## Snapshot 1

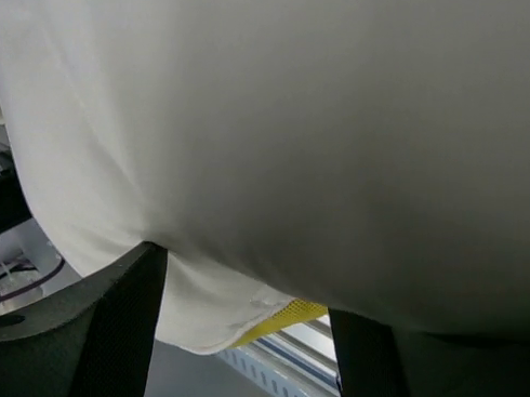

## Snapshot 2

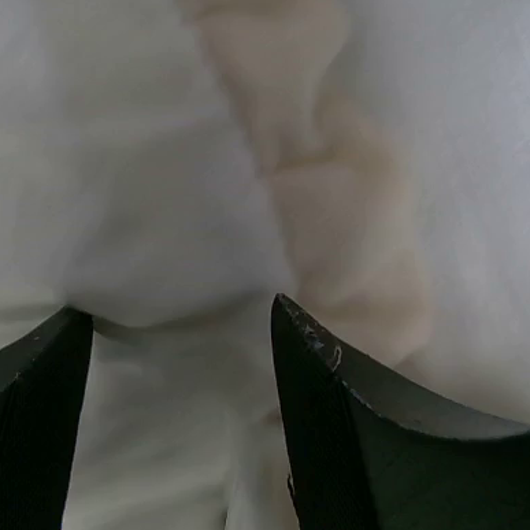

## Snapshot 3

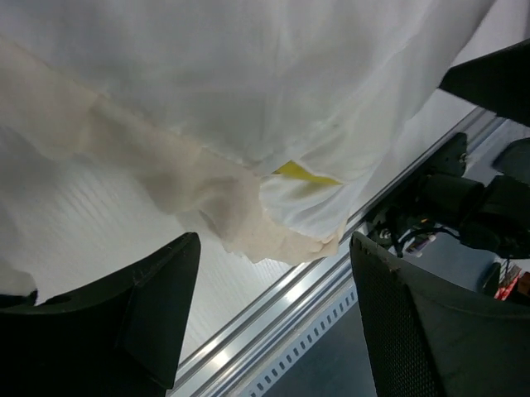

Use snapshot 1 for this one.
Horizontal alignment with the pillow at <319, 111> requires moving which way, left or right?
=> right
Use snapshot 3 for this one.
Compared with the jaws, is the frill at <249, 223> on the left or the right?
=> left
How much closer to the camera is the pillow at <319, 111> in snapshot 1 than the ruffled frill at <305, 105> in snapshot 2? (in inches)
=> 2.0 in
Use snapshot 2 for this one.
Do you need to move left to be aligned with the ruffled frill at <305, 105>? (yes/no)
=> no
